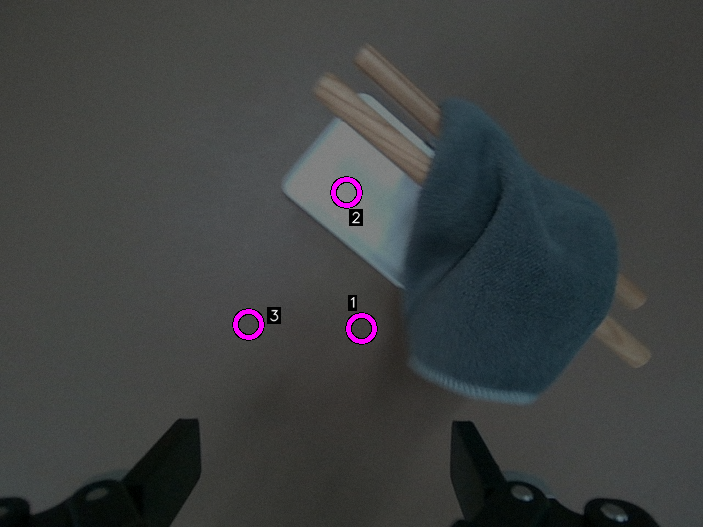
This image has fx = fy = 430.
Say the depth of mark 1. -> That's 34.4 cm.
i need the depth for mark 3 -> The depth is 33.0 cm.
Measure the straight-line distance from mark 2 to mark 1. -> Approximately 11.0 cm.
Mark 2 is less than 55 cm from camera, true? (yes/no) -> Yes.
